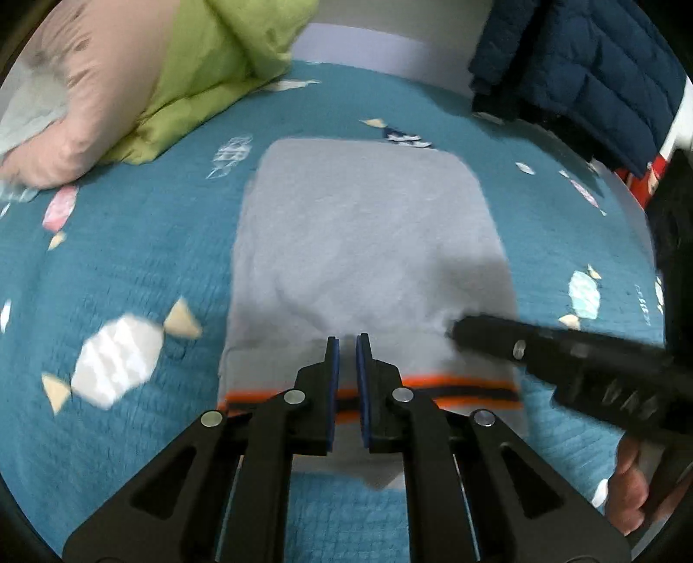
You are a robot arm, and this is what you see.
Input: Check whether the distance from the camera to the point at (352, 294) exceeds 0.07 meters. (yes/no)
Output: yes
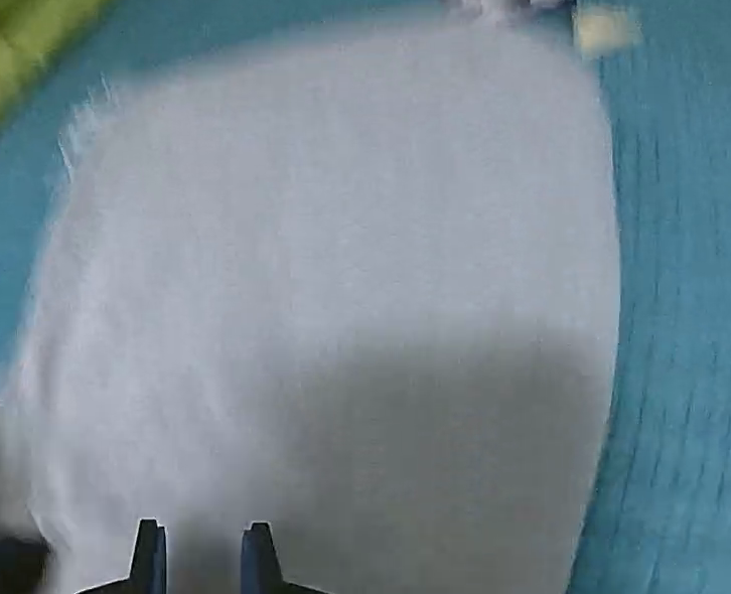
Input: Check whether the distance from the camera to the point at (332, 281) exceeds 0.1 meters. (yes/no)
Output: yes
